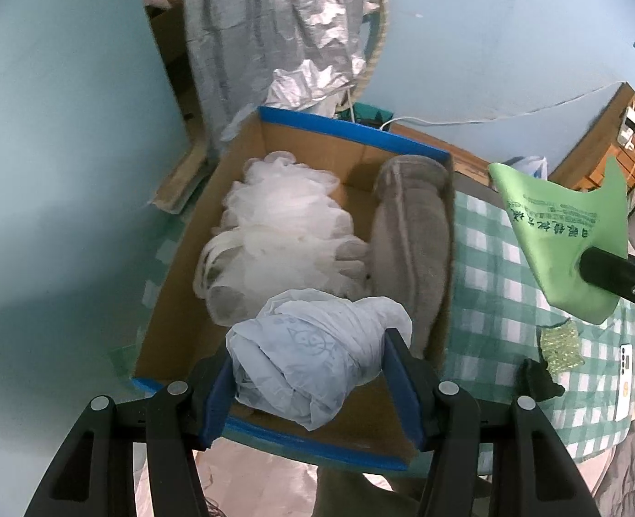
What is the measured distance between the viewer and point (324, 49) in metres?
0.405

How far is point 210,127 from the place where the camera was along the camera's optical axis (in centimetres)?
30.0

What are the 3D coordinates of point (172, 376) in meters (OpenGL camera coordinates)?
(-0.141, -0.116, -0.231)

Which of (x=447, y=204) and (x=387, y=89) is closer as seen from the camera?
(x=447, y=204)

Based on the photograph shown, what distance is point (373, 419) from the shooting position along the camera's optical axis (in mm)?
257

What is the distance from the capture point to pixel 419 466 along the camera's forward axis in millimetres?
239

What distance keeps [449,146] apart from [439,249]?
53.42 inches

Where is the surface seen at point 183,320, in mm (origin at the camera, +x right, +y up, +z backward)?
(-127, -59, -239)

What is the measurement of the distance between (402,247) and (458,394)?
0.545 ft

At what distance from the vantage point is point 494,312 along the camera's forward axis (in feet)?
1.031

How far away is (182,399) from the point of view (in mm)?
68

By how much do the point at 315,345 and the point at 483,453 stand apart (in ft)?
1.090

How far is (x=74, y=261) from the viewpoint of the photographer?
21.0 centimetres

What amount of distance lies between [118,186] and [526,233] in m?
0.361

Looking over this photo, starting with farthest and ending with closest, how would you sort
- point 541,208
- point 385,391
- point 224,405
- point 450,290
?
1. point 385,391
2. point 450,290
3. point 541,208
4. point 224,405

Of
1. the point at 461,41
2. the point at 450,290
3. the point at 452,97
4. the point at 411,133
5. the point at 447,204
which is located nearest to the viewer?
the point at 450,290

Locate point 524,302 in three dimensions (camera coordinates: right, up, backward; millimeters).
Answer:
(298, -63, -320)

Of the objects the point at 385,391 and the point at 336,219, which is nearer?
the point at 336,219

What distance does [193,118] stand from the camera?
1.205 ft

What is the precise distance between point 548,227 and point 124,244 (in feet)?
1.314

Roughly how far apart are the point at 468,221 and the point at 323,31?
1.307ft

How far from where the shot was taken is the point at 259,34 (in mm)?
305

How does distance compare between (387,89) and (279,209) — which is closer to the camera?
(279,209)
